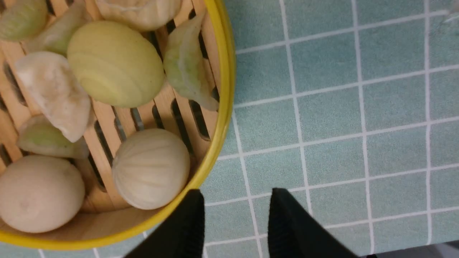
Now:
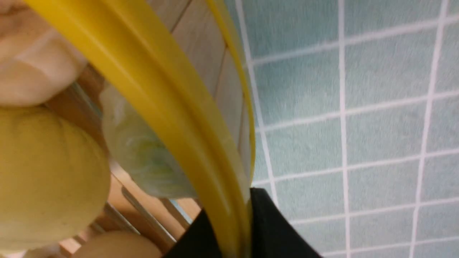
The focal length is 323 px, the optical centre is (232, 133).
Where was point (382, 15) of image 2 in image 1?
out of view
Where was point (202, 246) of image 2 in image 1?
on the gripper
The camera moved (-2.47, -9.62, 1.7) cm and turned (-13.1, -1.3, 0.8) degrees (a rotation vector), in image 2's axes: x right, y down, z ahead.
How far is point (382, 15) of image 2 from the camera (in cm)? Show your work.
In image 1: out of view, so can't triangulate
Depth by eye ≈ 14.9 cm
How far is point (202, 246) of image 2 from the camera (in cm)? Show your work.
In image 1: it moves with the camera, so can't triangulate
Depth by eye ≈ 7.8 cm
